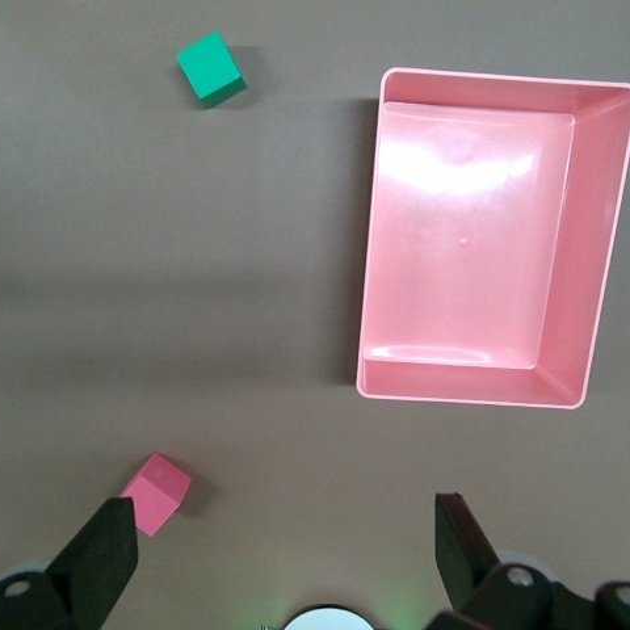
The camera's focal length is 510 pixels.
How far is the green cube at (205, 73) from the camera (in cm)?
51.0
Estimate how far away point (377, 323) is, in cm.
61.5
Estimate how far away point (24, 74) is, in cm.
55.2
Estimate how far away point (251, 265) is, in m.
0.599
